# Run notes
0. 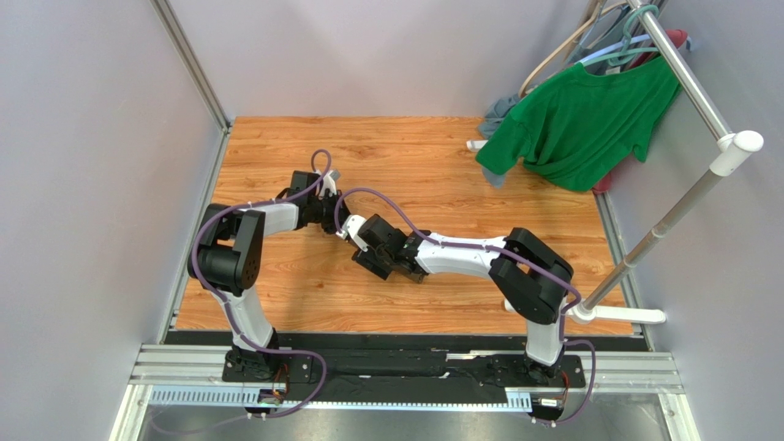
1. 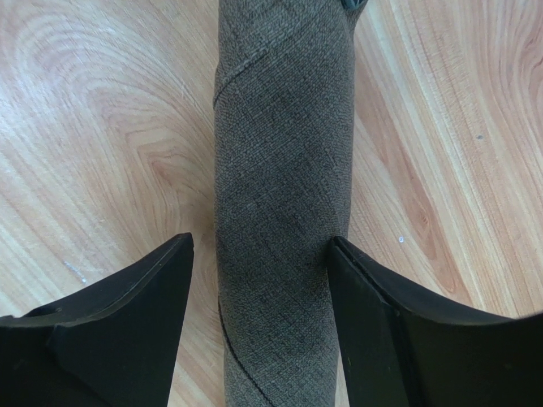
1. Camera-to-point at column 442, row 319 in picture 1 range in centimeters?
Approximately 6 centimeters.
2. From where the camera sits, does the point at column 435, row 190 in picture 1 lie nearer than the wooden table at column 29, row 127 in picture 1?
No.
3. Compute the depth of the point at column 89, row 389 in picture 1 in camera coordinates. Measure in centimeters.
Approximately 6 centimeters.
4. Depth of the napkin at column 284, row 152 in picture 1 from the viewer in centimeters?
Approximately 13 centimeters.
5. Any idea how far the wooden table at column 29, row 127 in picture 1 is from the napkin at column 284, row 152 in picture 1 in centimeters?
Approximately 9 centimeters.
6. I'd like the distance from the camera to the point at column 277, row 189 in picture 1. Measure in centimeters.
Approximately 13 centimeters.
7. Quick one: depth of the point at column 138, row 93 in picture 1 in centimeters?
Approximately 14 centimeters.
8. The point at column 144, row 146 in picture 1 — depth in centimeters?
Approximately 14 centimeters.
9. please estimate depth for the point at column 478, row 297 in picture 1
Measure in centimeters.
Approximately 22 centimeters.
